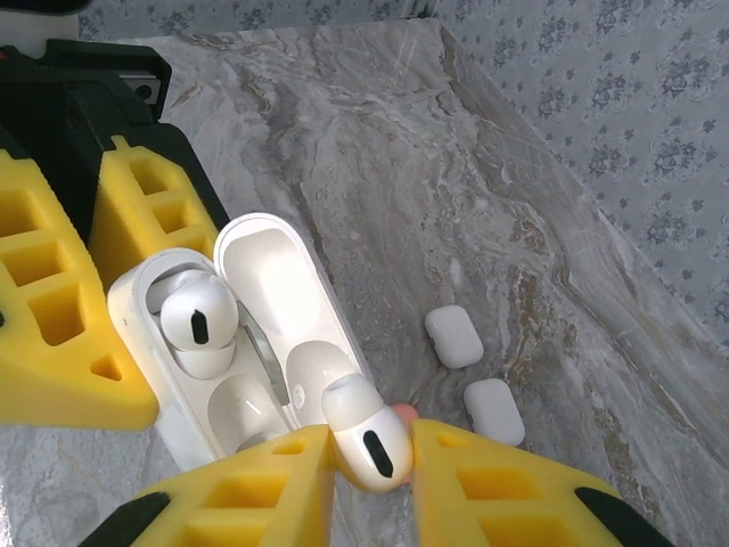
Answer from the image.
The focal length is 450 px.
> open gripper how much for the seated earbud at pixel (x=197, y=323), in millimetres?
15 mm or so.
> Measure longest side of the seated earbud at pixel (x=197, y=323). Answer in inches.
It's 0.9 in long.
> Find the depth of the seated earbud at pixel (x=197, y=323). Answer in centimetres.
Close to 8.7 cm.
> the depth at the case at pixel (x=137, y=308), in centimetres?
Its depth is about 8.8 cm.
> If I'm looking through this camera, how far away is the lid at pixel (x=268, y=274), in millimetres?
Its depth is about 102 mm.
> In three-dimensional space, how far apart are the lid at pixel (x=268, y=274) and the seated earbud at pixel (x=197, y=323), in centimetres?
~2.1 cm
